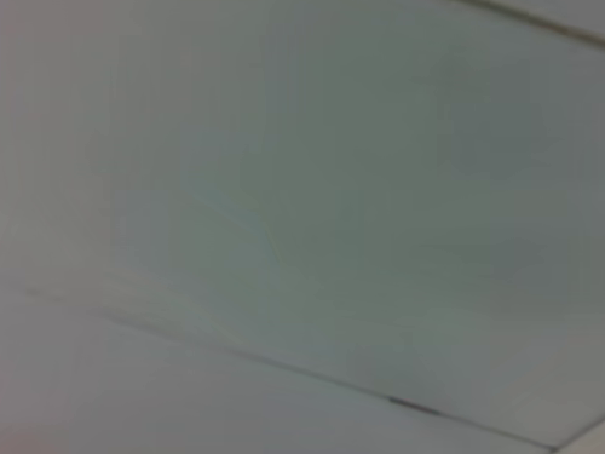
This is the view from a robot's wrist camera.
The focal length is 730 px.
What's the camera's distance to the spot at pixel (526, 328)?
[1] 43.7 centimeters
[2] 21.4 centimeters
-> [1] 43.7 centimeters
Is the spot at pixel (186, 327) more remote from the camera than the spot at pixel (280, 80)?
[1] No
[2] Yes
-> [2] Yes
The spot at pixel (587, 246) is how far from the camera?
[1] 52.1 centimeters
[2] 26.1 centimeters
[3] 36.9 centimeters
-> [3] 36.9 centimeters
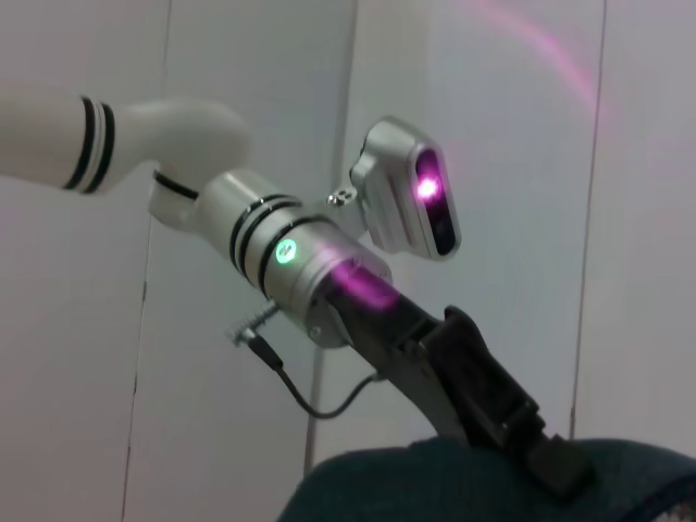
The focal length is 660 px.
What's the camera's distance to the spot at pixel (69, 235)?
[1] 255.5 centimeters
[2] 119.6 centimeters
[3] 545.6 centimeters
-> [2] 119.6 centimeters
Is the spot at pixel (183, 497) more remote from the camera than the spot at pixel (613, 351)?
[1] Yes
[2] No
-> [1] Yes
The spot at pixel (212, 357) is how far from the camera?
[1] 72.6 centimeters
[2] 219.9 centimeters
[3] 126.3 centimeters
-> [3] 126.3 centimeters
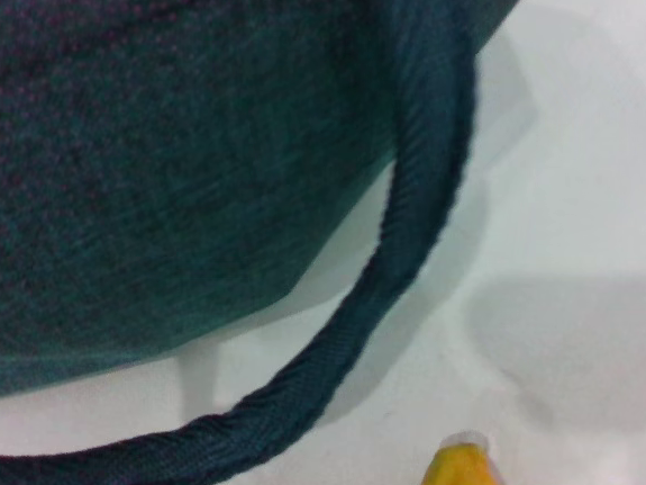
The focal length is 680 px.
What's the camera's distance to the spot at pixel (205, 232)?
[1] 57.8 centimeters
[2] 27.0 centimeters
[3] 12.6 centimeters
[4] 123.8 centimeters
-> [3] 12.6 centimeters
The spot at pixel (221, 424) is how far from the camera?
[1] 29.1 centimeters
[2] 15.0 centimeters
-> [2] 15.0 centimeters
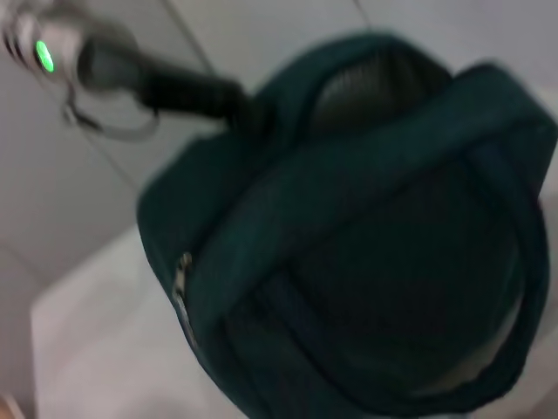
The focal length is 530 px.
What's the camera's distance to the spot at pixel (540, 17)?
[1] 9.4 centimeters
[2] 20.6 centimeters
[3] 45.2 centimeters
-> [3] 45.2 centimeters
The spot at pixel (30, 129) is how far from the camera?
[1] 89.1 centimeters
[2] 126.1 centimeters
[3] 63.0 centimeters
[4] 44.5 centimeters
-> [2] 126.1 centimeters
